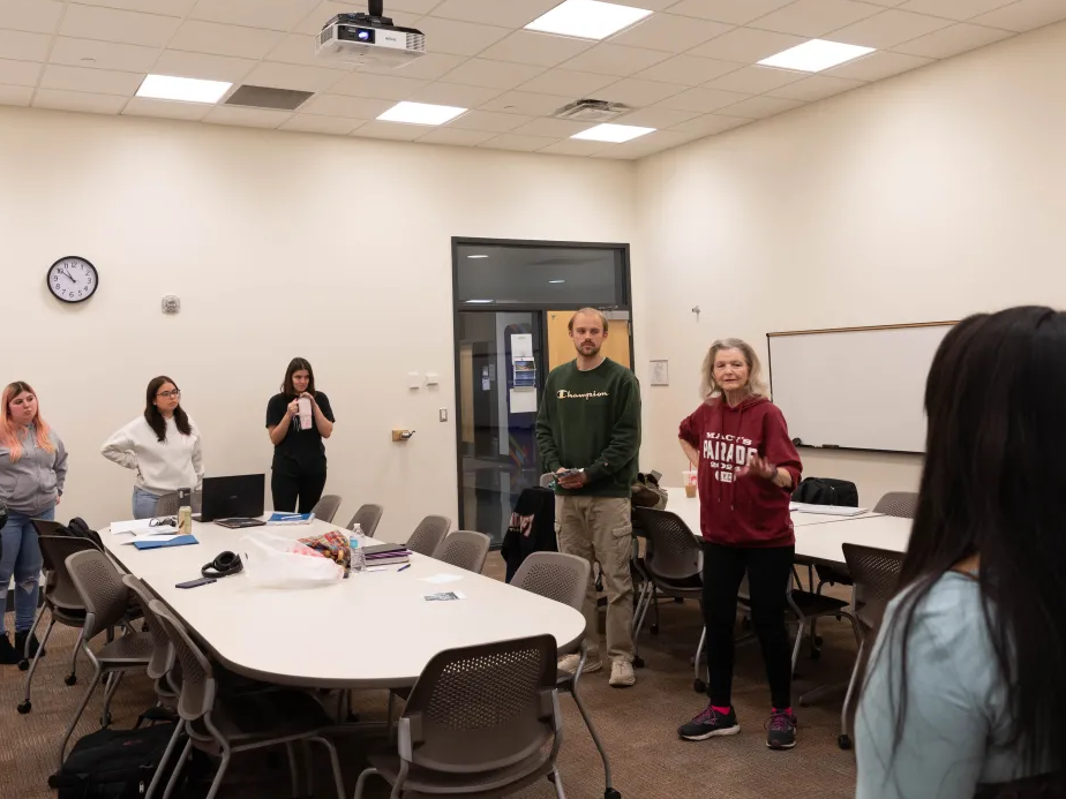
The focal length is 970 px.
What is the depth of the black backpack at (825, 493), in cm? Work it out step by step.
Opposite edges: (792, 492), (859, 497)
Real span ≈ 39.8 cm
Apparent span = sqrt((859 - 792)^2 + (497 - 492)^2) = 67 px
Depth = focal length * real span / apparent span = 970 * 39.8 / 67 = 576.2 cm
